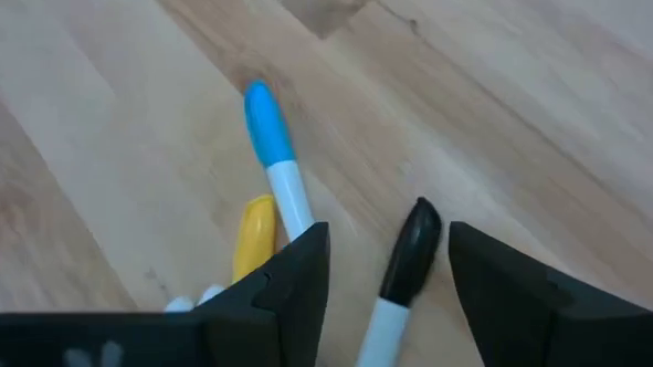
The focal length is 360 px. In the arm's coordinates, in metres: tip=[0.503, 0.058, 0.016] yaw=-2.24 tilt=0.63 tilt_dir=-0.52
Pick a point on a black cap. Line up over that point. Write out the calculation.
Black cap: at (418, 238)
Spot straight below the gripper: (390, 240)
Offset right in the image: about 0.010 m
Offset up in the image: about 0.000 m
Image right, in the arm's axes = (cos(yaw), sin(yaw)) = (cos(-2.24), sin(-2.24)) = (-0.620, -0.784)
Image up, in the arm's axes = (-sin(yaw), cos(yaw)) = (0.784, -0.620)
Move = offset right * image right + offset up * image up = 0.010 * (-0.620, -0.784) + 0.000 * (0.784, -0.620) = (-0.006, -0.008) m
Target = tip + move = (0.503, 0.058) + (-0.006, -0.008) = (0.497, 0.050) m
Length of the move = sqrt((-0.006)^2 + (-0.008)^2) = 0.010 m
Lined up before the move (within 0.02 m)? 0.010 < 0.02, so yes
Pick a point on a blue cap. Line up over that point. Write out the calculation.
Blue cap: at (269, 133)
Spot straight below the gripper: (390, 240)
Offset right in the image: about -0.047 m
Offset up in the image: about 0.042 m
Image right, in the arm's axes = (cos(yaw), sin(yaw)) = (cos(-2.24), sin(-2.24)) = (-0.620, -0.784)
Image up, in the arm's axes = (-sin(yaw), cos(yaw)) = (0.784, -0.620)
Move = offset right * image right + offset up * image up = -0.047 * (-0.620, -0.784) + 0.042 * (0.784, -0.620) = (0.062, 0.011) m
Target = tip + move = (0.503, 0.058) + (0.062, 0.011) = (0.565, 0.069) m
Length of the move = sqrt(0.062^2 + 0.011^2) = 0.063 m
Lined up before the move (within 0.02 m)? 0.063 >= 0.02, so no
